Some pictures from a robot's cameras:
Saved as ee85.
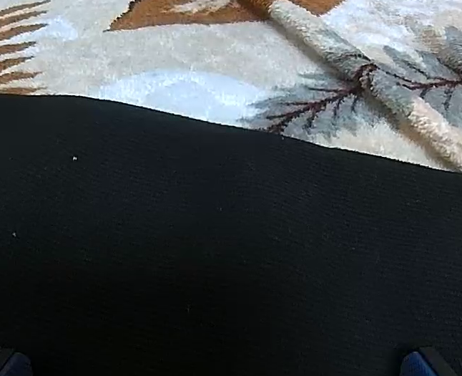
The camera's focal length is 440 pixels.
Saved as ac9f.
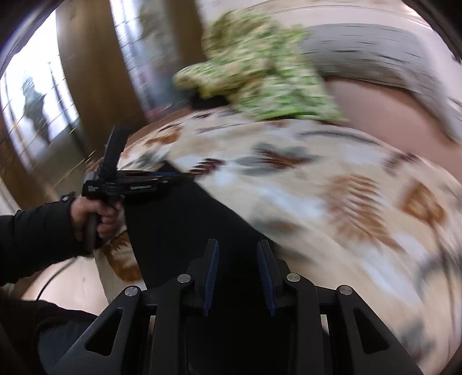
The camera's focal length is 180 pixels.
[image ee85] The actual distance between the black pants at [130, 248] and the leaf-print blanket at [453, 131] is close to 0.126 meters.
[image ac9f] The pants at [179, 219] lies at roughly 0.242 meters from the camera.
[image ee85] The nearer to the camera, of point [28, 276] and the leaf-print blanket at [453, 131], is point [28, 276].
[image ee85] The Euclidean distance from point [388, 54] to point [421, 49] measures 0.021 meters.
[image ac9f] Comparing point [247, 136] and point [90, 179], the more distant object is point [247, 136].
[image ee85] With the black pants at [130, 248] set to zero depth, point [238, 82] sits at 0.072 meters.
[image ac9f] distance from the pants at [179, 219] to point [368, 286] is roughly 0.262 meters
